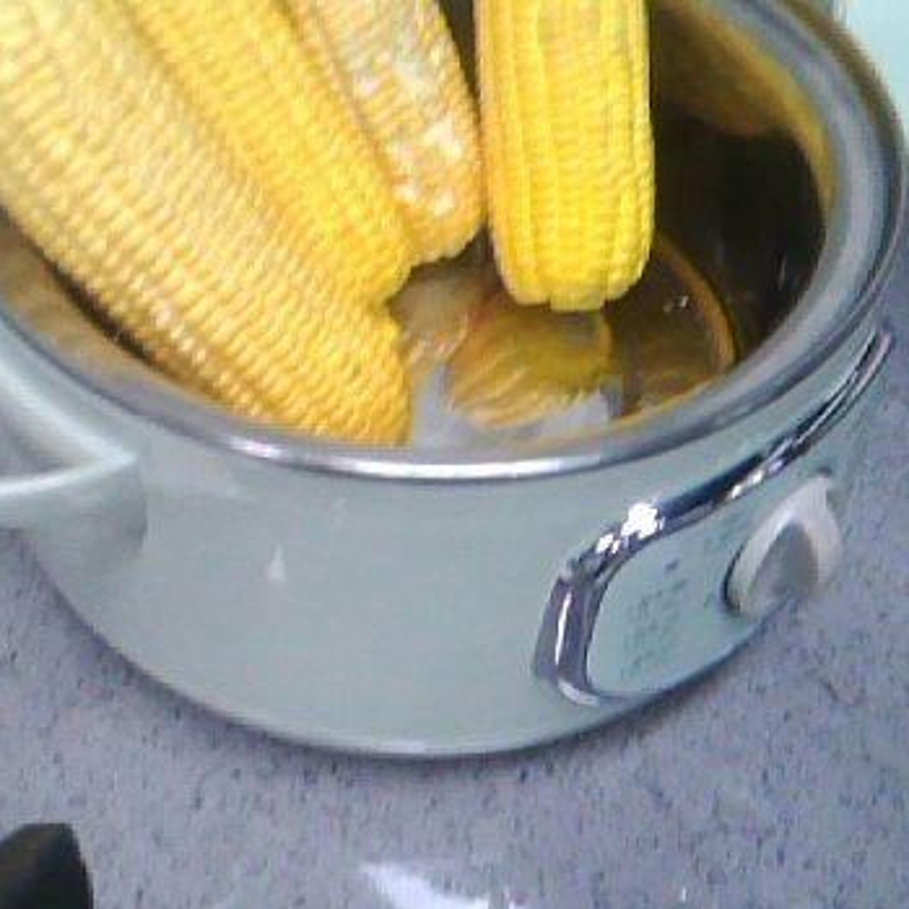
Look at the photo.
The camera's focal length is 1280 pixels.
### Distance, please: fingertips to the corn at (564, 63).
The fingertips are 287 mm from the corn at (564, 63).

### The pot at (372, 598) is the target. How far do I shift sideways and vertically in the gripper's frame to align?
In the gripper's frame, pointing the fingers straight at the pot at (372, 598) calls for a shift of 28 mm left and 38 mm down.

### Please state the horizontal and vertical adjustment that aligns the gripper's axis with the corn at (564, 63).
The sideways and vertical offset from the gripper's axis to the corn at (564, 63) is 19 mm right and 70 mm up.

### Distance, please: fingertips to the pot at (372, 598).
The fingertips are 167 mm from the pot at (372, 598).

